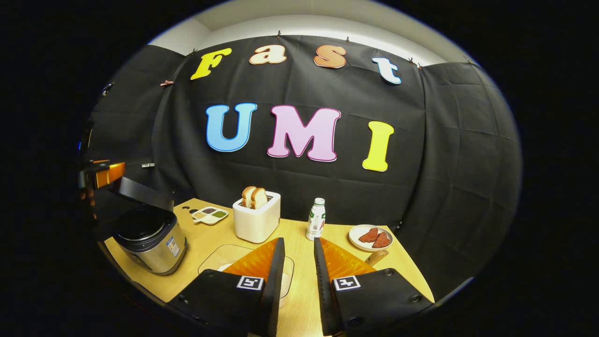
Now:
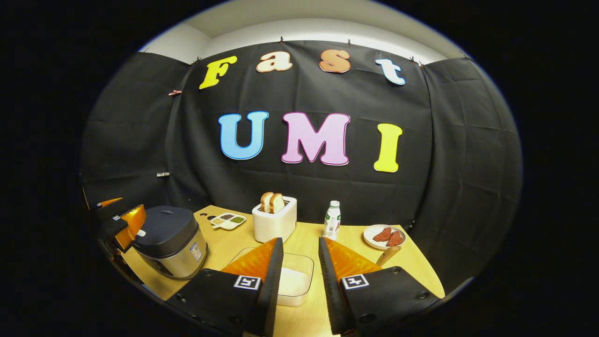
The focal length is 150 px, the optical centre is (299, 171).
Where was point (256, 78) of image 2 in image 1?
[248, 70]
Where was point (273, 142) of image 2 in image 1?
[260, 135]
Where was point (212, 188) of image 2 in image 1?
[195, 181]
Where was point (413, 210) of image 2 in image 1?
[401, 211]
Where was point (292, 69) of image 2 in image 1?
[286, 62]
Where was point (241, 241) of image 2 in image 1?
[221, 237]
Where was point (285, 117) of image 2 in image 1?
[274, 109]
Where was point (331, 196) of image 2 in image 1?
[316, 193]
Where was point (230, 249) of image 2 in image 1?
[210, 245]
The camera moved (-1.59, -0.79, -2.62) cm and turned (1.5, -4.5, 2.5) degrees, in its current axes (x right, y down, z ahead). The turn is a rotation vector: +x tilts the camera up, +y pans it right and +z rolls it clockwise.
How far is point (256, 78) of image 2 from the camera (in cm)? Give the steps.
Match in image 1: (248, 70)
Lens distortion: too large to triangulate
Depth by eye ≈ 75.0 cm
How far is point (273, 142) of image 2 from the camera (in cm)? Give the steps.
Match in image 1: (260, 135)
Lens distortion: too large to triangulate
Depth by eye ≈ 79.3 cm
